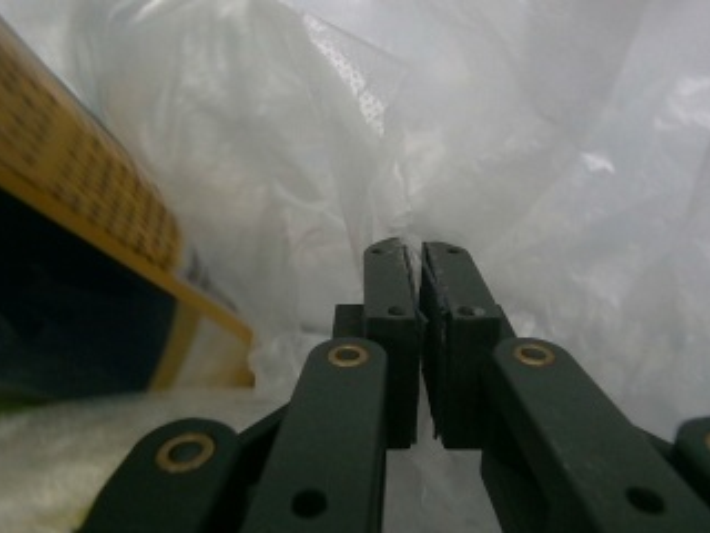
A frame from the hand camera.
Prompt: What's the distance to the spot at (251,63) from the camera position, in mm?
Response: Close to 171mm.

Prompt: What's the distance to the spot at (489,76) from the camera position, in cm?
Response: It's roughly 16.9cm from the lens.

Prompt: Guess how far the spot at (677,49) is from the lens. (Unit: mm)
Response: Somewhere near 164mm.

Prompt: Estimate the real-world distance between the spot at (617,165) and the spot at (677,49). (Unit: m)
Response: It's about 0.050m.

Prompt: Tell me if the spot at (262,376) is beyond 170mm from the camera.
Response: Nope.

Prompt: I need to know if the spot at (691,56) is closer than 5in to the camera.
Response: Nope.

